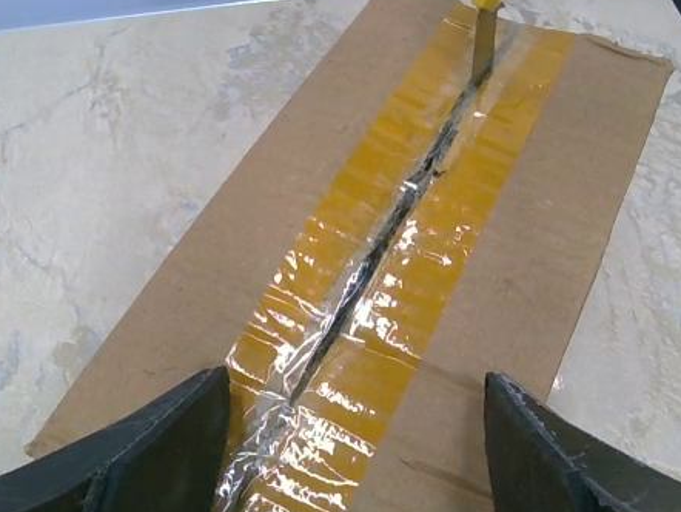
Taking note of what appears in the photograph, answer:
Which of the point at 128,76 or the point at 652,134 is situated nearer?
the point at 652,134

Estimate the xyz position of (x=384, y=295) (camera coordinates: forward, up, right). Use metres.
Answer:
(0.163, -0.011, 0.012)

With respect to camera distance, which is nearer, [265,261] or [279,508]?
[279,508]

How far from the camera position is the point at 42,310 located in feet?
1.11

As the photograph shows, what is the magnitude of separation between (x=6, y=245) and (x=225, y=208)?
241 millimetres

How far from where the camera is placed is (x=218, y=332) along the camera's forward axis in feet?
0.53

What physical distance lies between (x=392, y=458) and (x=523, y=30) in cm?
15.8

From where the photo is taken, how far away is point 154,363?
160 millimetres

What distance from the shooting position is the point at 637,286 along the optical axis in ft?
1.00

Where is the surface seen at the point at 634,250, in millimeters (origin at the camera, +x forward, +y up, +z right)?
(319, 3, 162)

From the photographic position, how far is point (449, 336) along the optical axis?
15.7 cm

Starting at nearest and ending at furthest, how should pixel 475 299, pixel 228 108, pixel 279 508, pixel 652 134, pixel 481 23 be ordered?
pixel 279 508 → pixel 475 299 → pixel 481 23 → pixel 652 134 → pixel 228 108

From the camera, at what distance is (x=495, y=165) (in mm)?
184

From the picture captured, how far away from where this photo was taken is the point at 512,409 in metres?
0.12

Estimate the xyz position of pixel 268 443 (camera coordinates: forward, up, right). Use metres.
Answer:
(0.144, -0.045, -0.017)

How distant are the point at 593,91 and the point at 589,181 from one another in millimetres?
38

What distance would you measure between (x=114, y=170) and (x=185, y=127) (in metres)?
0.05

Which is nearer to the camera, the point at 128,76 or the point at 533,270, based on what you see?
the point at 533,270

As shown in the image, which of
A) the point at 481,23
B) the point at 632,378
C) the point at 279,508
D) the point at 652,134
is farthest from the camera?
the point at 652,134

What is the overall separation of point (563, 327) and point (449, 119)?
7.8 cm

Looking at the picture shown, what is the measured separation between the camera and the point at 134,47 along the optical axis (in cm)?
45.7

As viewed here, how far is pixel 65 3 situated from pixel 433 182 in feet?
1.53

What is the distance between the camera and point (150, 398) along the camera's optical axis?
155 mm
